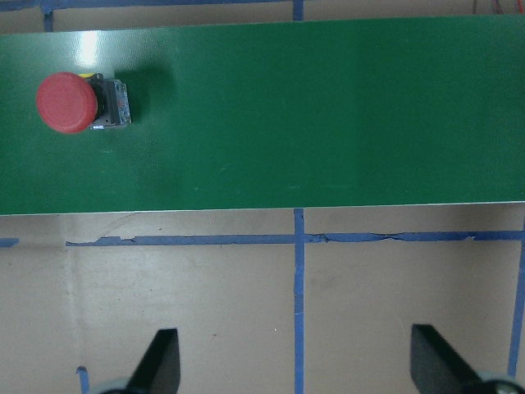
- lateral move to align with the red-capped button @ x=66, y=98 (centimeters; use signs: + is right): -14.3
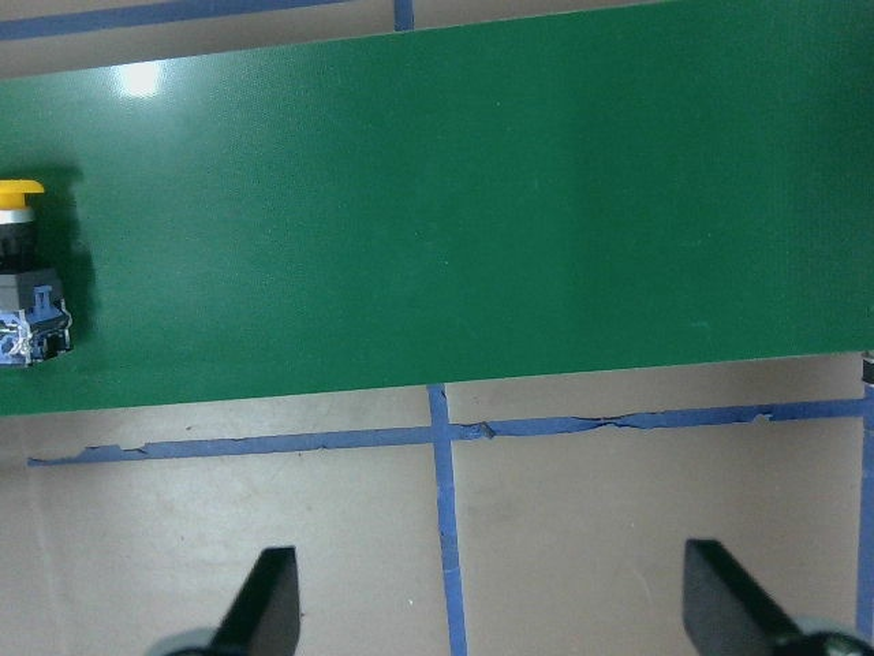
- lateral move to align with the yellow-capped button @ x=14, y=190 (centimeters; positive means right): -19.3
